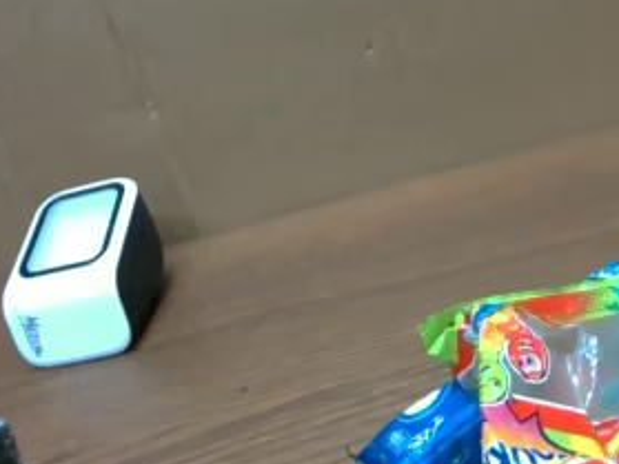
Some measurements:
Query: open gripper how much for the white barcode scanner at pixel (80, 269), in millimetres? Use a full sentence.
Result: The true width of the white barcode scanner at pixel (80, 269) is 117 millimetres.
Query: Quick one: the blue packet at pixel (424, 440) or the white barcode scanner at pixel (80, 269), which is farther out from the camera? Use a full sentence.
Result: As for the white barcode scanner at pixel (80, 269) and the blue packet at pixel (424, 440), the farther away is the white barcode scanner.
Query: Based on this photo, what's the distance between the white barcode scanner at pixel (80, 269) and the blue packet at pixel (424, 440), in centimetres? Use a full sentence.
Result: The blue packet at pixel (424, 440) lies at a distance from the white barcode scanner at pixel (80, 269) of about 30.4 centimetres.
